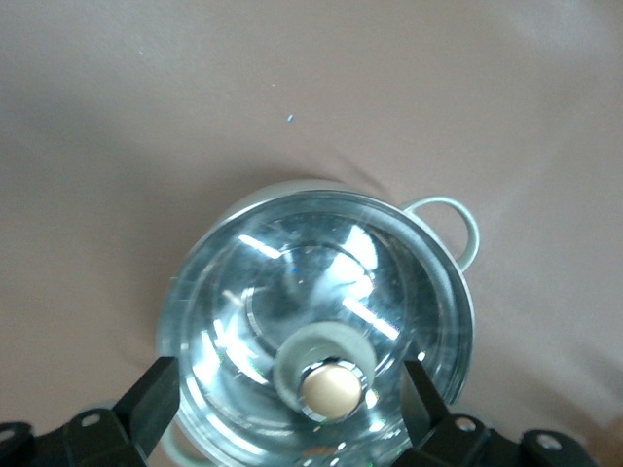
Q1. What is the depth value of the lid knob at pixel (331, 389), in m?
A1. 0.220m

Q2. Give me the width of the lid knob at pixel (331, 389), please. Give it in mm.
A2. 36mm

